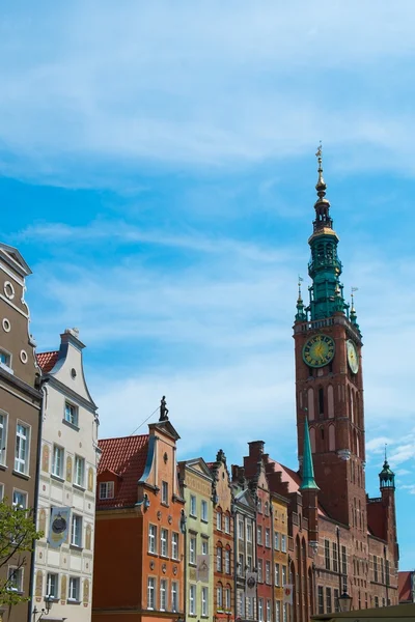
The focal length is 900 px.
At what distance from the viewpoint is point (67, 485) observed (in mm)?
38156

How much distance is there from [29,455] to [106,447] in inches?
561

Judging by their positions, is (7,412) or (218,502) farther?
(218,502)

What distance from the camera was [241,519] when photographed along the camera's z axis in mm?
60375

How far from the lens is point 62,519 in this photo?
3534cm

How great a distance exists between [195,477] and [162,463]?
218 inches

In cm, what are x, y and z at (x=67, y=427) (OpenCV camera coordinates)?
(-600, 502, 3866)

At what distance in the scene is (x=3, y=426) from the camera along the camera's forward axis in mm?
33344

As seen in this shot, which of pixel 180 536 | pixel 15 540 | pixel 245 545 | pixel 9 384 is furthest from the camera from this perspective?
pixel 245 545

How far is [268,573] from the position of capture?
64.9 metres

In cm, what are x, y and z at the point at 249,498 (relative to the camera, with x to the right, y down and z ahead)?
(294, 1311, 6291)

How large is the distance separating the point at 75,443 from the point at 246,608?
1008 inches

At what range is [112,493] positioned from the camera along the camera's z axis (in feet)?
150

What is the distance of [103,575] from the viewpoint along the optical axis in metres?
43.7

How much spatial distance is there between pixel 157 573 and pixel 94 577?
3.45m

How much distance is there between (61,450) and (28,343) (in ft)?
16.9

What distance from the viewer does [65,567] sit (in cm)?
3738

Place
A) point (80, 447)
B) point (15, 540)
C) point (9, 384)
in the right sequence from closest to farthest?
point (15, 540)
point (9, 384)
point (80, 447)

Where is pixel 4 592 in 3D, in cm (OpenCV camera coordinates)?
(-613, 852, 2717)

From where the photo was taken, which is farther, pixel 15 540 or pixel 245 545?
pixel 245 545

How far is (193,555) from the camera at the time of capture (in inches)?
2015

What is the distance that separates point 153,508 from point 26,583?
40.8 feet
